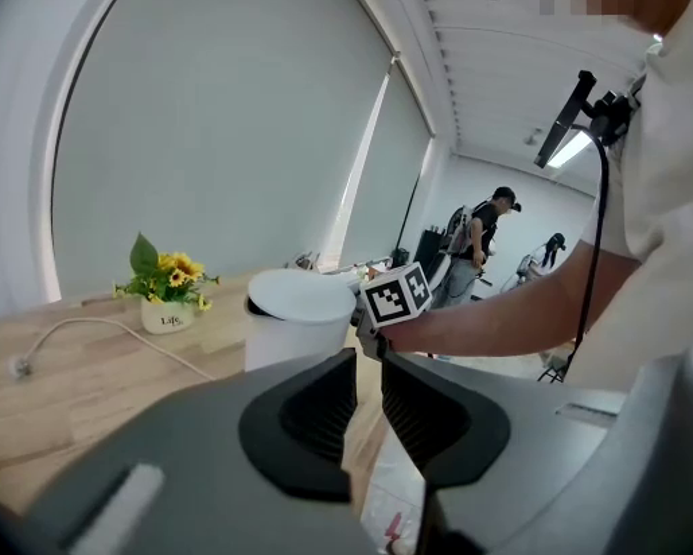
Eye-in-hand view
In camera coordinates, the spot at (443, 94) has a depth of 1.8 metres.
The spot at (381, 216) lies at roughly 2.3 metres from the camera.
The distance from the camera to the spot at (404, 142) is 2.1 metres.
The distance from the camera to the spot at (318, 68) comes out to 0.8 metres.
